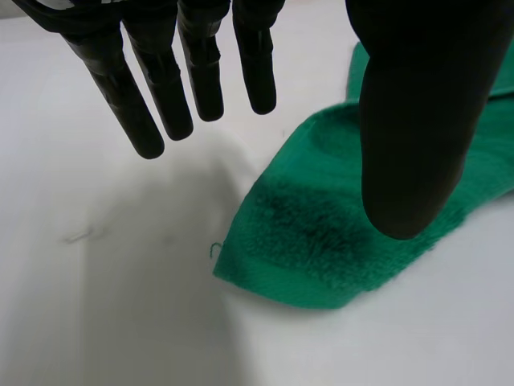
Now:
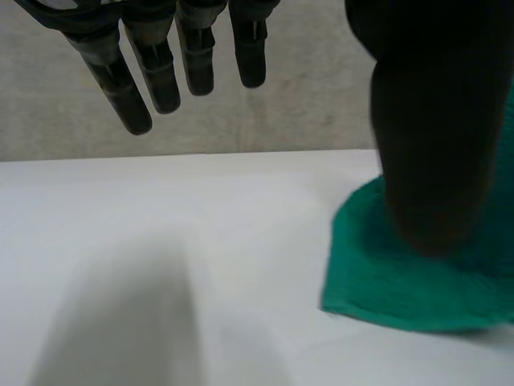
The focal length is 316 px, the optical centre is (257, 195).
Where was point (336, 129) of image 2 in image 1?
out of view
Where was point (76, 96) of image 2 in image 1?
out of view
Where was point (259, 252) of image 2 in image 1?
[298, 75]
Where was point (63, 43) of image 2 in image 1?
out of view
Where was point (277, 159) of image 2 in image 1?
out of view
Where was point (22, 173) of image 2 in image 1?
[33, 28]
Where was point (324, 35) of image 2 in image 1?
out of view
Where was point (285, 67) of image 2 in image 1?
out of view
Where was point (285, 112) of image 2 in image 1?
out of view
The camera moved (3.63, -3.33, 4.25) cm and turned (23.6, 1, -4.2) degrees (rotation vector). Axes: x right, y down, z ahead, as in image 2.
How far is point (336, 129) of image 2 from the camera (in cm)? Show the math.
Match in image 1: out of view, so can't triangulate
Depth ≈ 76.5 cm
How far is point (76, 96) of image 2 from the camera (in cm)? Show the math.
Match in image 1: out of view, so can't triangulate
Depth ≈ 57.6 cm
